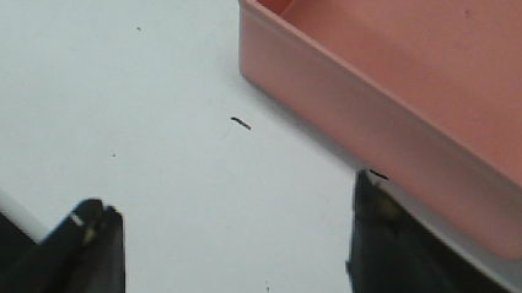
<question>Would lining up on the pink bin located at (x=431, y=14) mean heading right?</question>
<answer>yep</answer>
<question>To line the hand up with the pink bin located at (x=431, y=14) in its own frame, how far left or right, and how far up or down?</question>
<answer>right 15.2 centimeters, down 4.7 centimeters</answer>
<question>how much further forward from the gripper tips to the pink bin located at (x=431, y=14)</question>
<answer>34.7 centimeters</answer>
